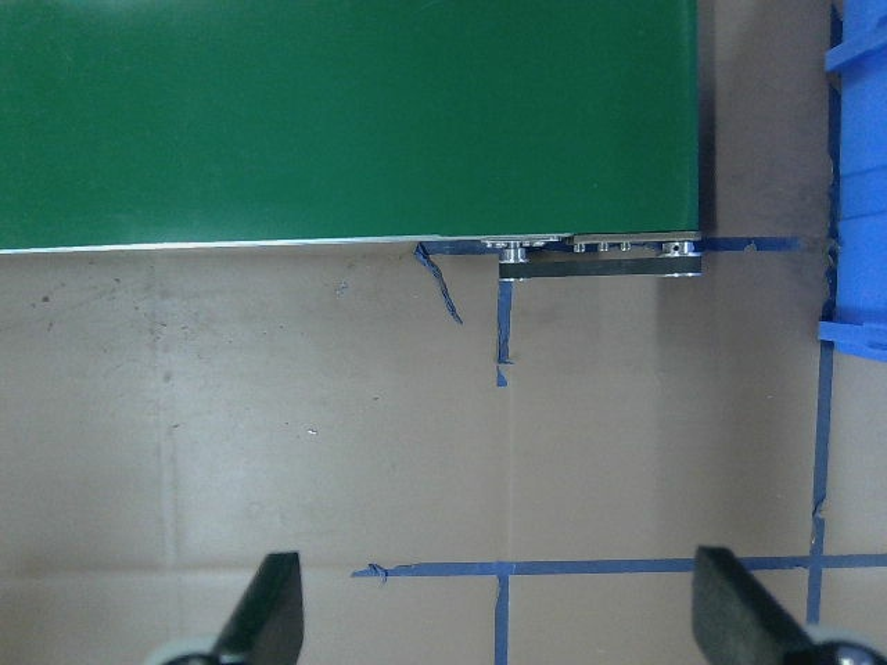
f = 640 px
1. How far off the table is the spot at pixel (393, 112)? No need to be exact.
about 7 cm
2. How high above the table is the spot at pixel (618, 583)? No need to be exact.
about 0 cm
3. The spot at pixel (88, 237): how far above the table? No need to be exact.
about 7 cm
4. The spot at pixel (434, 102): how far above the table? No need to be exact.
about 7 cm
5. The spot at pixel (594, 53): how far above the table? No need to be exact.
about 7 cm
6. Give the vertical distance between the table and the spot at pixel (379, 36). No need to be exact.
about 7 cm
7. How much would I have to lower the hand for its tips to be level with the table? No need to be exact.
about 31 cm
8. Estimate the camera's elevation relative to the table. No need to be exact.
about 46 cm
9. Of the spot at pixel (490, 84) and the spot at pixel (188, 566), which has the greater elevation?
the spot at pixel (490, 84)
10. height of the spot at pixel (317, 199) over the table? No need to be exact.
about 7 cm
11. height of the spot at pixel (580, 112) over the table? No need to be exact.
about 7 cm
